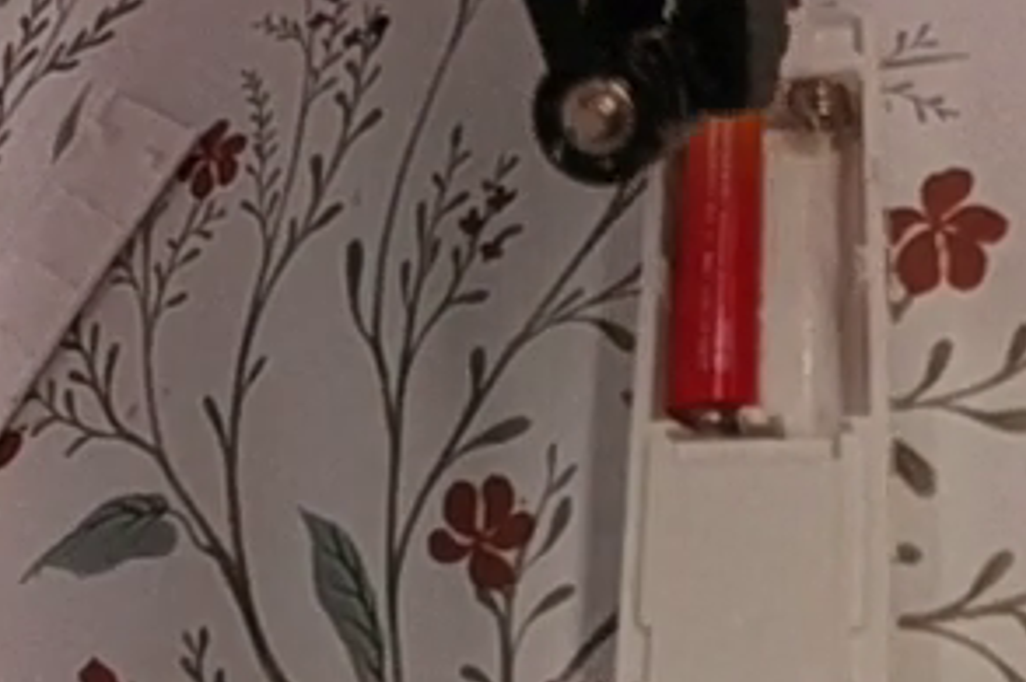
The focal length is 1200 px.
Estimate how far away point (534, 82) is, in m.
0.181
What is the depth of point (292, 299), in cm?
17.8
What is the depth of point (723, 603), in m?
0.123
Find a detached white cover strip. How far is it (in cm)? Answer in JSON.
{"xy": [103, 190], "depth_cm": 19.5}
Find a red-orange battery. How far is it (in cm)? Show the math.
Position in the image: (716, 173)
Opposite edges: (673, 269), (761, 272)
Size in pixels = √((761 - 673)² + (272 - 269)²) = 88 px
Real size ≈ 1.0 cm
Depth = focal length · real size / size in pixels = 1200 · 1.0 / 88 = 13.6 cm
